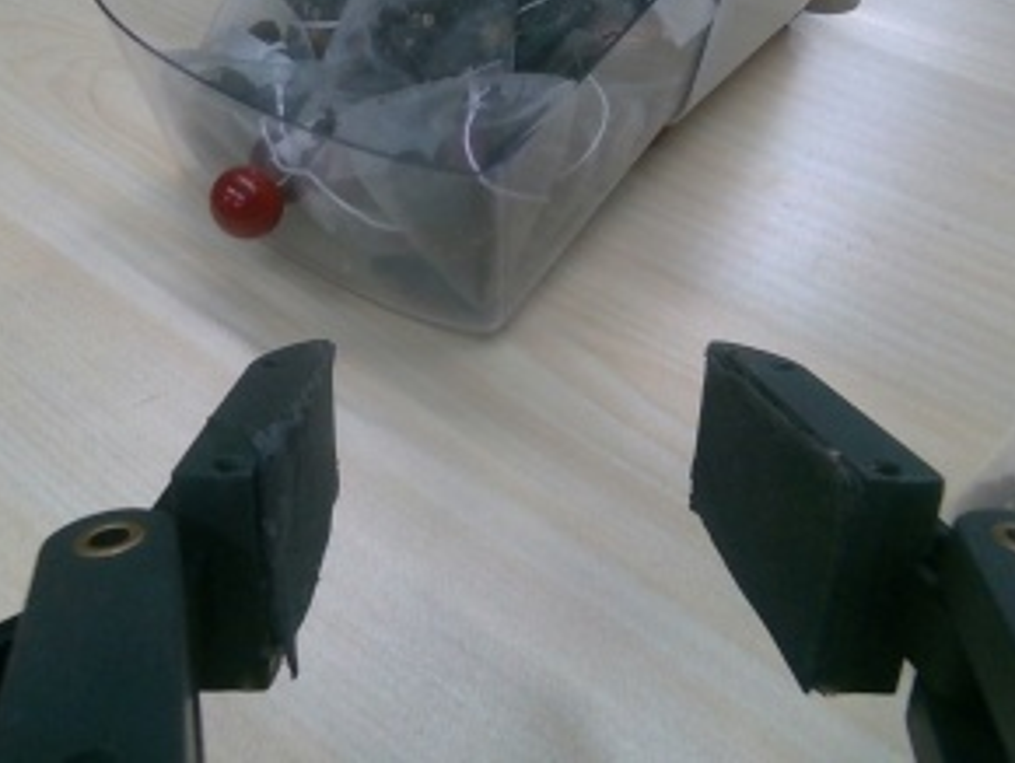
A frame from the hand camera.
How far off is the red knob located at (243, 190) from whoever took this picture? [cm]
From the lens, the red knob located at (243, 190) is about 17.6 centimeters away.

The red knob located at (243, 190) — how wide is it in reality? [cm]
In reality, the red knob located at (243, 190) is 1.6 centimeters wide.

